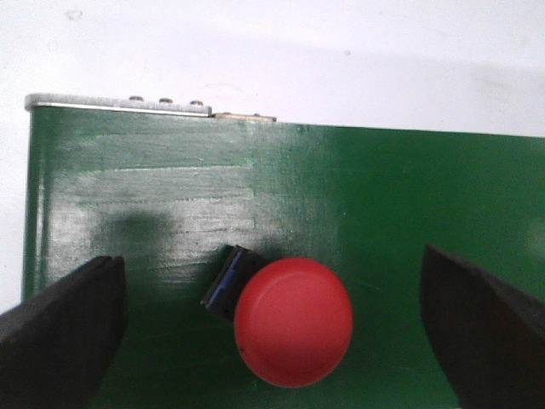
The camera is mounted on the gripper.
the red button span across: 0.042 meters.
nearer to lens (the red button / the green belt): The red button.
